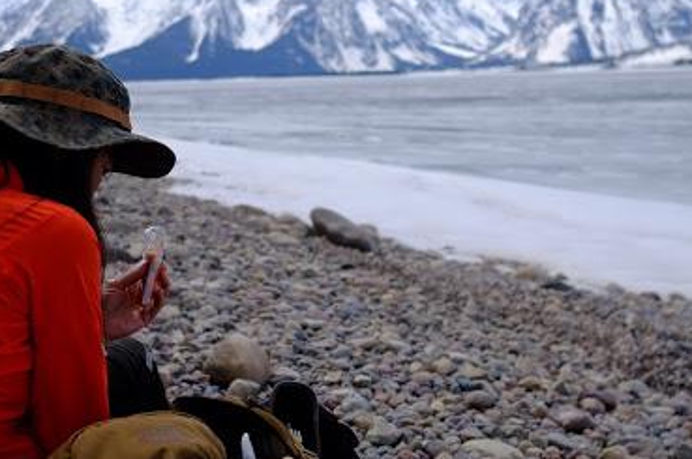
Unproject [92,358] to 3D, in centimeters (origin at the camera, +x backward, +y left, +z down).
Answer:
(-319, 75, 38)

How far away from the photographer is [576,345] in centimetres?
1031

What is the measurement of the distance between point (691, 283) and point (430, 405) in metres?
8.50

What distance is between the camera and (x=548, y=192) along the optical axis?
25.5 meters

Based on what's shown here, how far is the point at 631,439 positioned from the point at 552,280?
268 inches

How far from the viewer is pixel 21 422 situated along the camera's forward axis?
127 inches

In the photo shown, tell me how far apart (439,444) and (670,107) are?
7029 cm

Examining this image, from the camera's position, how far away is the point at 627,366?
31.6ft

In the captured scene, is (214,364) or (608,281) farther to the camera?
(608,281)

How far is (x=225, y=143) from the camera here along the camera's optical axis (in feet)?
152

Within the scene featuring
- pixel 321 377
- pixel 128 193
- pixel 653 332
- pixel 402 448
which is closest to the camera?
pixel 402 448

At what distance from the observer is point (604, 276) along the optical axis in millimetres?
15369

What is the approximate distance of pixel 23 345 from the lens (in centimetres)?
310

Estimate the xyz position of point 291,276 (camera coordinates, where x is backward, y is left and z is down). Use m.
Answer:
(-12.27, 0.62, 0.53)

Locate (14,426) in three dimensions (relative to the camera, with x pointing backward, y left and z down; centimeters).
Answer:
(-319, 98, 58)

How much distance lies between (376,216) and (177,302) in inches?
451

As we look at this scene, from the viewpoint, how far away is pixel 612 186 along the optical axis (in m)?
26.9

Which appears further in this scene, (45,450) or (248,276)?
(248,276)

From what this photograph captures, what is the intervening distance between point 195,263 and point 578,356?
4.74 meters

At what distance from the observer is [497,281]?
1373cm

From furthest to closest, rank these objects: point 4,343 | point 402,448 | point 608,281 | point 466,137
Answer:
1. point 466,137
2. point 608,281
3. point 402,448
4. point 4,343

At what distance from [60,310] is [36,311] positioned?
7 centimetres

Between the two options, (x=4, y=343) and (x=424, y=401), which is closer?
(x=4, y=343)
